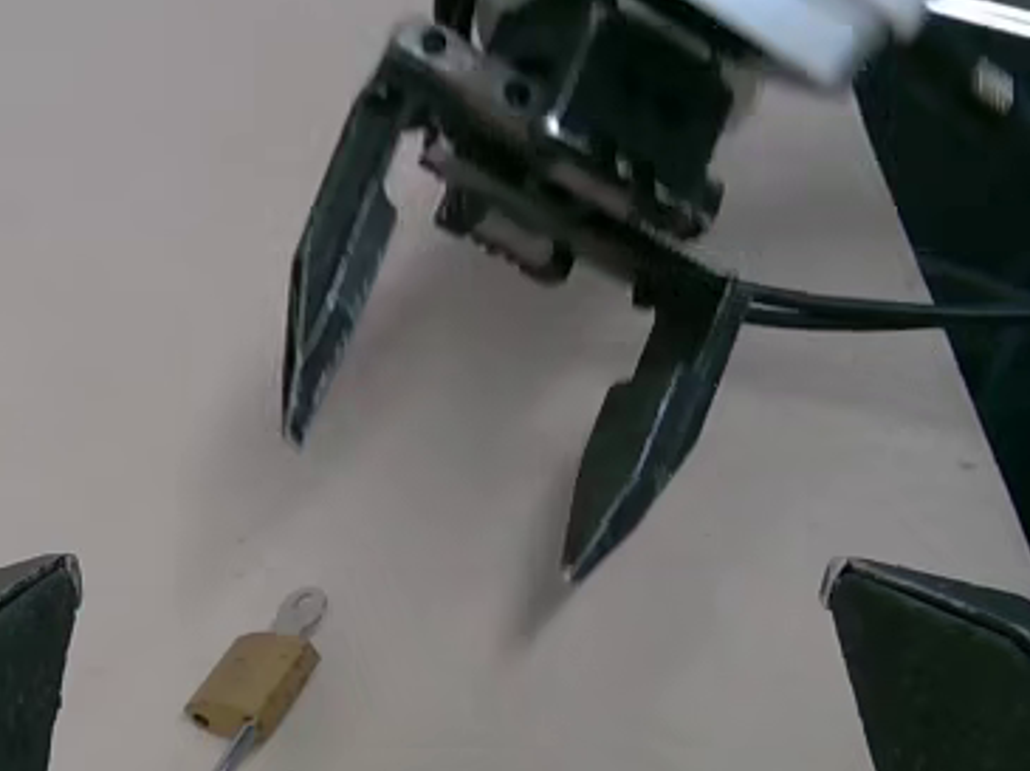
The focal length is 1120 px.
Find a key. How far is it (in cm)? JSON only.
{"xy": [258, 679], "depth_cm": 24.5}
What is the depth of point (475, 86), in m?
0.22
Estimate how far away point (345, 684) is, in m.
0.25
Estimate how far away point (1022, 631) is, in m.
0.08
